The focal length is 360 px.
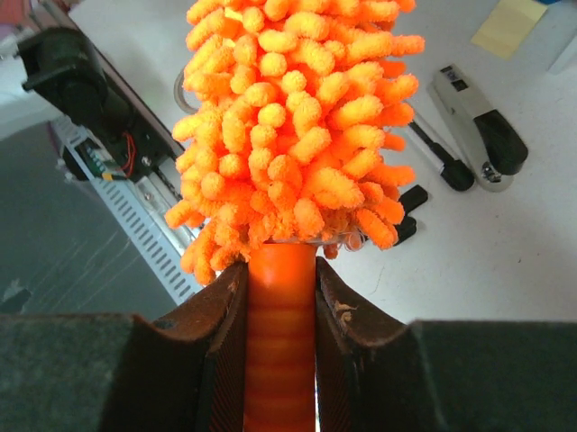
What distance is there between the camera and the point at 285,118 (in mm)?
112

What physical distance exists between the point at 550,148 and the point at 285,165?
41.0cm

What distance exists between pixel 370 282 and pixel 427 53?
29.7 centimetres

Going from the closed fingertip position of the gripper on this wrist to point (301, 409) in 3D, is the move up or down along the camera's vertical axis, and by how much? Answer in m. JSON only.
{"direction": "down", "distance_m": 0.041}

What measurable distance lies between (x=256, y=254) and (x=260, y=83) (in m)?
0.06

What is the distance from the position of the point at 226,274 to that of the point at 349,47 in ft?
0.28

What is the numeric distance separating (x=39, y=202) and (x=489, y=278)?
23.48 inches

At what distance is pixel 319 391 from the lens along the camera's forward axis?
0.10 meters

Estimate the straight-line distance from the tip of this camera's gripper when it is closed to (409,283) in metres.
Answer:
0.28

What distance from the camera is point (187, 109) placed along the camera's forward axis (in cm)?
49.6

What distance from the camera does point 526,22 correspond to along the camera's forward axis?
42.3 cm

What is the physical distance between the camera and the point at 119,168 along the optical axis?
48.5 cm

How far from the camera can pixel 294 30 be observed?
11.5 cm

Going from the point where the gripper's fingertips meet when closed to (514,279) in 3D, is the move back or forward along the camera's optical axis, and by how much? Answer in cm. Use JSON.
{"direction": "forward", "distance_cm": 21.9}

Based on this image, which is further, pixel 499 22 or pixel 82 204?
pixel 82 204

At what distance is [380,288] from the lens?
39.4cm

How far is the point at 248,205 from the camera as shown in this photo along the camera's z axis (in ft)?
0.38

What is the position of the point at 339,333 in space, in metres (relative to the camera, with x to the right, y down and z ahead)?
(0.011, 0.023, 0.073)

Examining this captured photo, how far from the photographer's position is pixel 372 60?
0.13 m

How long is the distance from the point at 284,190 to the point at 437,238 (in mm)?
329

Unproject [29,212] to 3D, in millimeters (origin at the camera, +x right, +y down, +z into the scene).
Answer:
(-374, -10, 512)

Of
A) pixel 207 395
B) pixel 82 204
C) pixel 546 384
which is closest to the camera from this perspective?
pixel 546 384

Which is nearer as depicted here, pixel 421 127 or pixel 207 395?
pixel 207 395

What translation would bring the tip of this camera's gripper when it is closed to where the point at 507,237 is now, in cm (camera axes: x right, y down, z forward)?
(23.7, 0.1, 23.0)

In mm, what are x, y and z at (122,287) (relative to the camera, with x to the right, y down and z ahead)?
(-212, 87, 455)

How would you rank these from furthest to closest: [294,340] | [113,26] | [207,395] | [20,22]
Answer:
[20,22] → [113,26] → [294,340] → [207,395]
